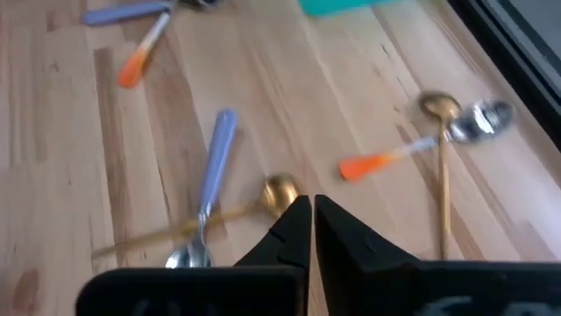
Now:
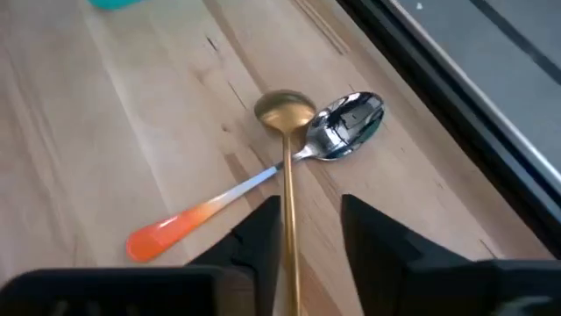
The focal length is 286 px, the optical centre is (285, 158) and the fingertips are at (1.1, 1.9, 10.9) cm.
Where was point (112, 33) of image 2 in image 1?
[318, 33]
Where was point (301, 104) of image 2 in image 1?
[451, 101]
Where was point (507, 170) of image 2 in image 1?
out of view
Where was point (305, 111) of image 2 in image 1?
[453, 106]
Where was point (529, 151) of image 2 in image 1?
out of view
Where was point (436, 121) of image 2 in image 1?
[541, 129]
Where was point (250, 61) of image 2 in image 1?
[412, 68]
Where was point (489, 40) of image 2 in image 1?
out of view
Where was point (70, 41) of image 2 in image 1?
[287, 33]
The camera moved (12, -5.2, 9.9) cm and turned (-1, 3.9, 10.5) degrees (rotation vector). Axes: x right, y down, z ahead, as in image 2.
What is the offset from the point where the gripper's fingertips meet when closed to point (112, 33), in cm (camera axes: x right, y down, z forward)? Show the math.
Same point in image 1: (318, 33)
Lens distortion: small
With the camera's turn undone = (318, 33) rotated by (1, -3.9, -10.5) degrees = (275, 25)
Disparity in x = 275 - 112 = 163 px
Pixels from centre = 275 - 285 = -10 px
Depth = (focal length * move right - pixels from centre * move ahead) / disparity = (286 * 12 - (-10) * 9.9) / 163 = (3432 - (-99)) / 163 = 3531 / 163 = 21.7 cm
Right of the camera ~ -13.4 cm
Down from the camera ~ -9.6 cm
From the fingertips = (right, down, depth) - fingertips = (-13.4, -9.6, 21.7) - (1.1, 1.9, 10.9) = (-14.5, -11.5, 10.8) cm
Between the fingers? no
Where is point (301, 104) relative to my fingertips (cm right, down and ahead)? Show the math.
Same point in image 1: (451, 101)
Lens distortion: small
With the camera's turn undone = (451, 101) rotated by (1, -3.9, -10.5) degrees = (414, 71)
Disparity in x = 414 - 301 = 113 px
Pixels from centre = 414 - 285 = 129 px
Depth = (focal length * move right - pixels from centre * move ahead) / disparity = (286 * 12 - 129 * 9.9) / 113 = (3432 - 1277.1) / 113 = 2154.9 / 113 = 19.1 cm
Right of the camera = (x - centre x) * depth / focal length = (301 - 285) * 19.1 / 286 = 1.1 cm
Down from the camera = (y - centre y) * depth / focal length = (104 - 158) * 19.1 / 286 = -3.6 cm
From the fingertips = (right, down, depth) - fingertips = (1.1, -3.6, 19.1) - (1.1, 1.9, 10.9) = (0.0, -5.5, 8.2) cm
Between the fingers? no
